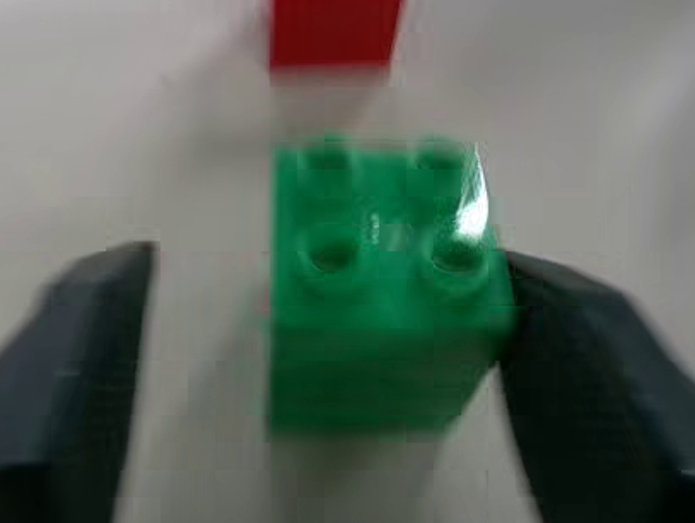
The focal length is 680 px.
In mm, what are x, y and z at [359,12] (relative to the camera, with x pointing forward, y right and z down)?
(155, 3, -58)

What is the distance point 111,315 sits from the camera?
0.08 m

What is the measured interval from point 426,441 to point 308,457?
1.9 centimetres

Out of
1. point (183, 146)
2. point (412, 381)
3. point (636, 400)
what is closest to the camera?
point (636, 400)

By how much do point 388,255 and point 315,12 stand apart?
0.09 m

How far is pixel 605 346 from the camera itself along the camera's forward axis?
7.7cm

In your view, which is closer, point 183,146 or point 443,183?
point 443,183

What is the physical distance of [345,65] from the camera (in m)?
0.17

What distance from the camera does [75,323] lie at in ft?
0.23

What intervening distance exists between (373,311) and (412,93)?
9.7cm

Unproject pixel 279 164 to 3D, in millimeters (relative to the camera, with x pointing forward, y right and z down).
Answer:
(94, -10, -14)

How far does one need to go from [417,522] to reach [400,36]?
124mm

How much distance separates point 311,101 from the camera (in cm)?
16.3

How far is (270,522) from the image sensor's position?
10.2 cm

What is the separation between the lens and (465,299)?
8.4 centimetres

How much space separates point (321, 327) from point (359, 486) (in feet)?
0.12

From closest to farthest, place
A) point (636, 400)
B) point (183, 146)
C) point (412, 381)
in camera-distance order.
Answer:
1. point (636, 400)
2. point (412, 381)
3. point (183, 146)

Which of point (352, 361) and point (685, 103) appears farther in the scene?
point (685, 103)

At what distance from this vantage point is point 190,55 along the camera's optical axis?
0.557 ft

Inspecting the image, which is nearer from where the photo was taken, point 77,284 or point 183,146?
point 77,284

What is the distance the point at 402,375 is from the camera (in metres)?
0.09

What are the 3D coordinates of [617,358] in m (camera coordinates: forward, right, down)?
(0.074, 0.028, 0.010)

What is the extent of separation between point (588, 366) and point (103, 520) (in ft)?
0.18
